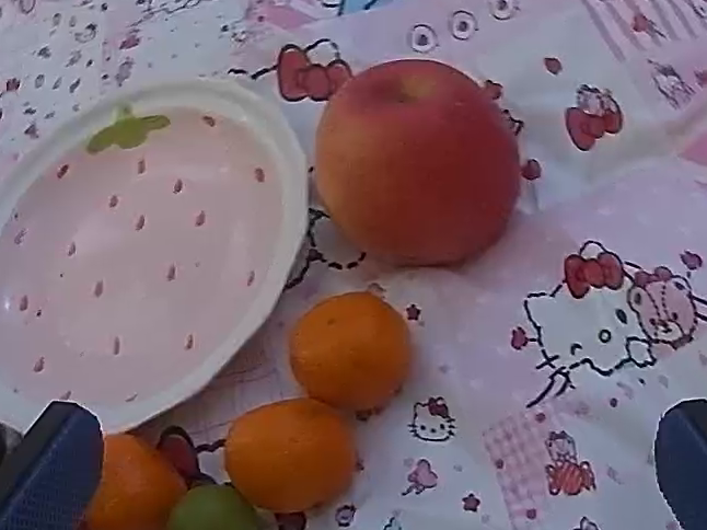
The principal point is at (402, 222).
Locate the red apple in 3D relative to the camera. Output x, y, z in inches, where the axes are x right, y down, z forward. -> (0.5, -0.9, 9.4)
